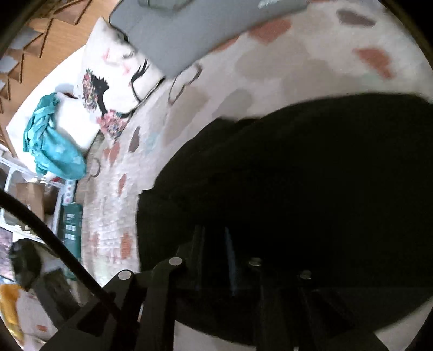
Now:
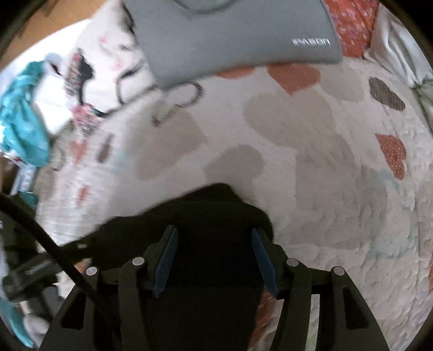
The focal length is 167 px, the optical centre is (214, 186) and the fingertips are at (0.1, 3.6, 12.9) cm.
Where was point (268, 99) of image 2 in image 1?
[252, 54]
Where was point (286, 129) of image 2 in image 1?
[270, 68]
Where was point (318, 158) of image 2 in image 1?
[301, 79]
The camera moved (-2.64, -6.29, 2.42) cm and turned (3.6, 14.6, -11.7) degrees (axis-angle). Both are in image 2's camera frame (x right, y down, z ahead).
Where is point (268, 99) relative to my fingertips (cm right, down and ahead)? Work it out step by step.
In image 1: (252, 54)
Lens distortion: too large to triangulate
Depth ≈ 19.1 cm
Right of the camera ≈ 7.1 cm
Down from the camera ≈ -11.5 cm
Offset = (right, down, depth) − fingertips = (7.1, -11.5, 19.1) − (0.1, 3.6, 12.9) = (7.0, -15.1, 6.2) cm
If I closed now, would that point be between the fingertips? no
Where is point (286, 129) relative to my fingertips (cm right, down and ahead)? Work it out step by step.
In image 1: (270, 68)
Lens distortion: too large to triangulate
Depth ≈ 16.6 cm
Right of the camera ≈ 8.1 cm
Down from the camera ≈ -6.4 cm
Offset = (right, down, depth) − fingertips = (8.1, -6.4, 16.6) − (0.1, 3.6, 12.9) = (8.0, -10.0, 3.7) cm
If I closed now, would that point be between the fingertips? no
